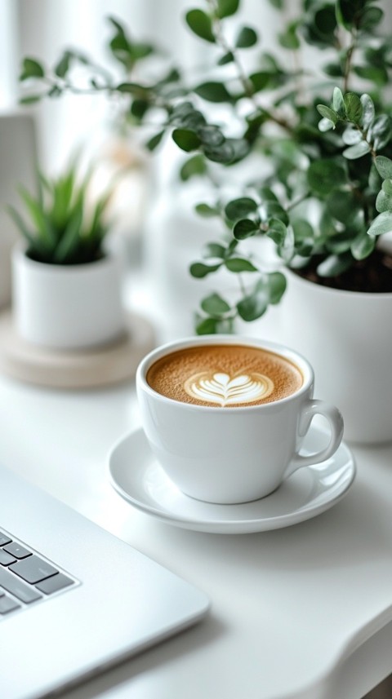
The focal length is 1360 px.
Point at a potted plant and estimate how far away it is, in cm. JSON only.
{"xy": [65, 267], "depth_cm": 102.5}
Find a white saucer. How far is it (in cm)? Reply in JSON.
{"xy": [241, 516], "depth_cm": 81.7}
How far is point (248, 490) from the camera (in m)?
0.821
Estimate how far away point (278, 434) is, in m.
0.801
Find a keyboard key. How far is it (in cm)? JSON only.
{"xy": [33, 569], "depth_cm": 77.4}
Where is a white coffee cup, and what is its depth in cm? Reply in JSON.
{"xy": [233, 431], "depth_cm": 78.9}
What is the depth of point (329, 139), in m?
0.918
